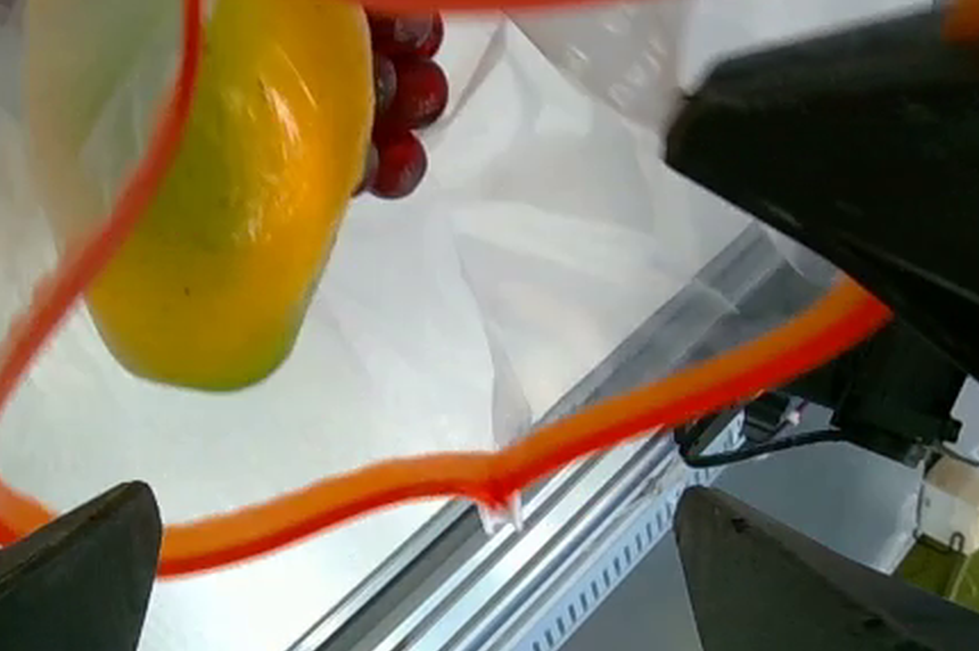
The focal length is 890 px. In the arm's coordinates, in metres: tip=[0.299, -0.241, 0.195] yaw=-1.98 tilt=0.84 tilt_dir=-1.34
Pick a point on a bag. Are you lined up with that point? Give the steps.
Bag: pixel (244, 338)
Going straight down, the gripper lands at: (224, 385)
Error right in the image ≈ 0.002 m
Error up in the image ≈ 0.012 m
Image right, in the arm's axes = (cos(yaw), sin(yaw)) = (cos(-1.98), sin(-1.98)) = (-0.398, -0.917)
Image up, in the arm's axes = (-sin(yaw), cos(yaw)) = (0.917, -0.398)
Move = error right · image right + error up · image up = 0.002 · (-0.398, -0.917) + 0.012 · (0.917, -0.398) = (0.010, -0.007) m
Target = tip + move = (0.299, -0.241) + (0.010, -0.007) = (0.309, -0.248) m
Length of the move = √(0.010² + (-0.007)²) = 0.012 m
Lined up (within 0.02 m)? 0.012 < 0.02, so yes
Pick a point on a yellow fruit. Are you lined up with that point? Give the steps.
Yellow fruit: pixel (199, 299)
Going straight down, the gripper lands at: (224, 385)
Error right in the image ≈ -0.007 m
Error up in the image ≈ 0.022 m
Image right, in the arm's axes = (cos(yaw), sin(yaw)) = (cos(-1.98), sin(-1.98)) = (-0.398, -0.917)
Image up, in the arm's axes = (-sin(yaw), cos(yaw)) = (0.917, -0.398)
Move = error right · image right + error up · image up = -0.007 · (-0.398, -0.917) + 0.022 · (0.917, -0.398) = (0.023, -0.002) m
Target = tip + move = (0.299, -0.241) + (0.023, -0.002) = (0.322, -0.243) m
Length of the move = √(0.023² + (-0.002)²) = 0.023 m
Lined up (within 0.02 m)? 0.023 ≥ 0.02, so no
